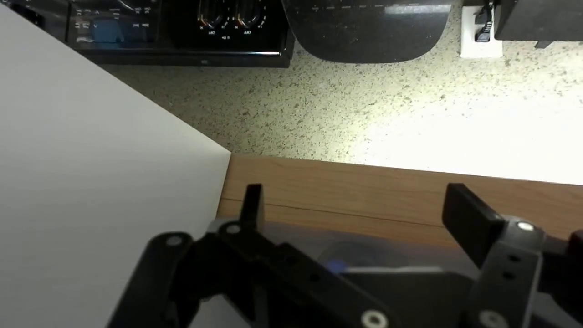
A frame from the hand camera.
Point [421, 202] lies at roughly 30.7 centimeters from the camera.
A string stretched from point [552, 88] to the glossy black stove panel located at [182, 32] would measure 68.6 centimeters.
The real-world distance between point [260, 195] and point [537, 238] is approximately 10.0 centimeters.
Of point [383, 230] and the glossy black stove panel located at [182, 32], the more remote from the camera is the glossy black stove panel located at [182, 32].
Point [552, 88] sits 59.4 centimeters from the camera.
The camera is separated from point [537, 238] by 10.9 centimeters.
